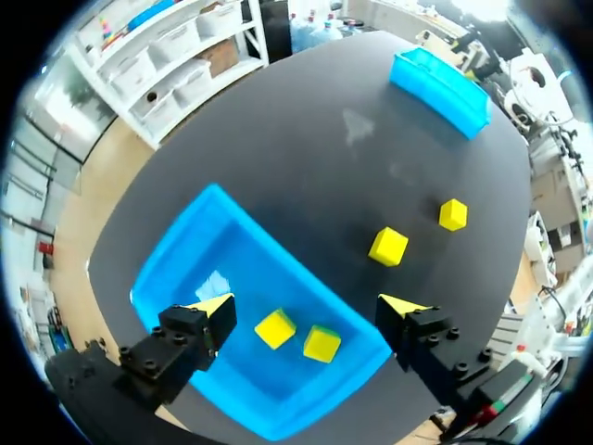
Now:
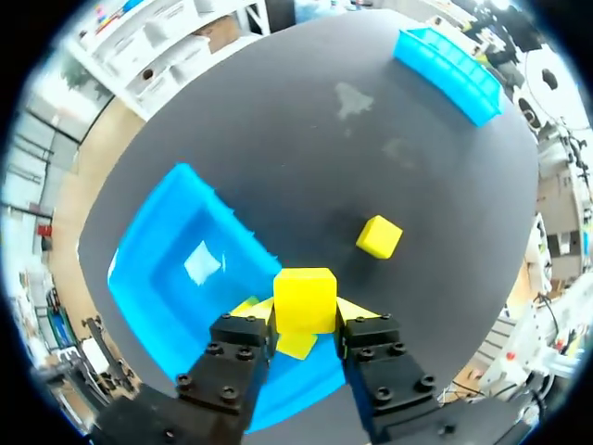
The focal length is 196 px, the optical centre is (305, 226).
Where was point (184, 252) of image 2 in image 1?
[210, 267]
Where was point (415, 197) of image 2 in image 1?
[417, 209]
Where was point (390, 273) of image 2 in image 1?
[401, 279]
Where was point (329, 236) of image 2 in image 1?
[345, 248]
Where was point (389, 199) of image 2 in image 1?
[395, 213]
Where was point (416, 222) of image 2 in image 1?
[419, 231]
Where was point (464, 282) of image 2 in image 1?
[467, 281]
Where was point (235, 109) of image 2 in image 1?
[252, 136]
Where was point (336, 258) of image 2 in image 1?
[352, 268]
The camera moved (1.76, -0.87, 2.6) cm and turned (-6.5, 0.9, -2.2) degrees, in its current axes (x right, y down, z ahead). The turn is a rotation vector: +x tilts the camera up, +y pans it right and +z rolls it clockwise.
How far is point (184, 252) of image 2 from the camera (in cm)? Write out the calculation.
Match in image 1: (210, 267)
Lens distortion: too large to triangulate
Depth ≈ 19.7 cm
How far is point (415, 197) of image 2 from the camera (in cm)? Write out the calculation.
Match in image 1: (417, 209)
Lens distortion: too large to triangulate
Depth ≈ 20.6 cm
